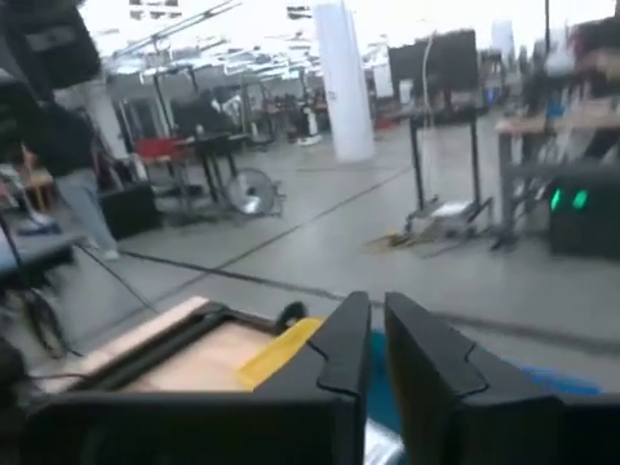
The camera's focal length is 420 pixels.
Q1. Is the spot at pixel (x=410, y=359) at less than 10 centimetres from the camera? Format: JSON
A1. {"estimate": true}

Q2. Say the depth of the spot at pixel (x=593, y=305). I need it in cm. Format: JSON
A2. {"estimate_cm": 199.8}

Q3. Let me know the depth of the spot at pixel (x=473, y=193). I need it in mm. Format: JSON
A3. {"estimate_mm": 3358}

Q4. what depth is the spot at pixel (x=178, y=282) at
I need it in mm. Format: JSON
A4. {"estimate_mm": 3420}

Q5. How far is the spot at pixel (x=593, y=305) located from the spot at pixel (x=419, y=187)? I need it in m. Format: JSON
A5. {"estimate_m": 1.849}

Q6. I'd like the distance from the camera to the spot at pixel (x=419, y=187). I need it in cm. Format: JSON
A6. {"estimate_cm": 362.0}

